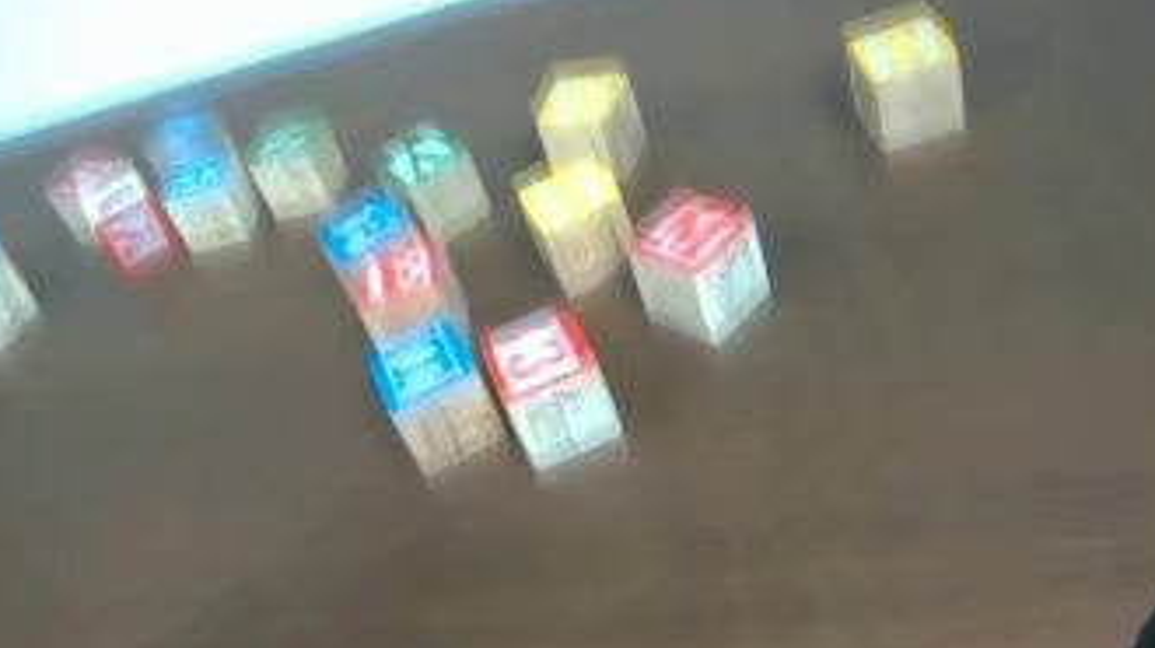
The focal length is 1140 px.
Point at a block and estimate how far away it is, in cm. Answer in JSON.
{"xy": [694, 257], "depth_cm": 35.2}
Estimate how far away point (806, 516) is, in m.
0.306
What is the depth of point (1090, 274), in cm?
33.2
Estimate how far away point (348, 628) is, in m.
0.332
